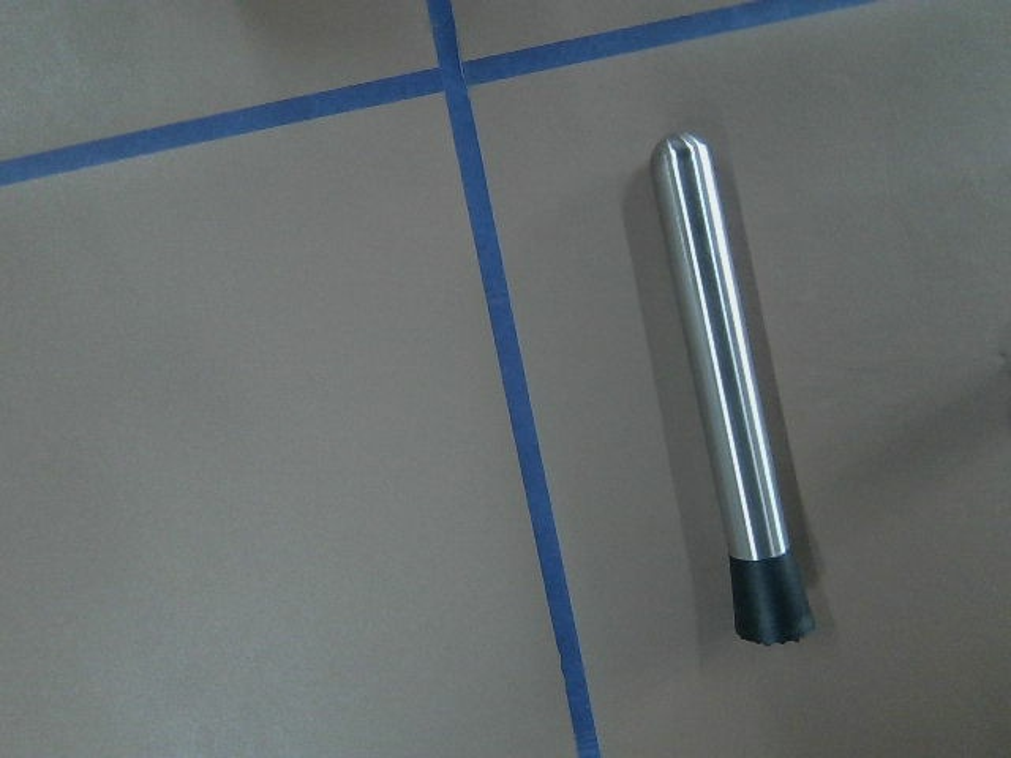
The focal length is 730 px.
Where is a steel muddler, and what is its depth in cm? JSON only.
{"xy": [722, 381], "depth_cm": 29.3}
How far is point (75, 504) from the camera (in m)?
0.317
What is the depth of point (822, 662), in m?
0.322
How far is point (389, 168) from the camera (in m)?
0.304
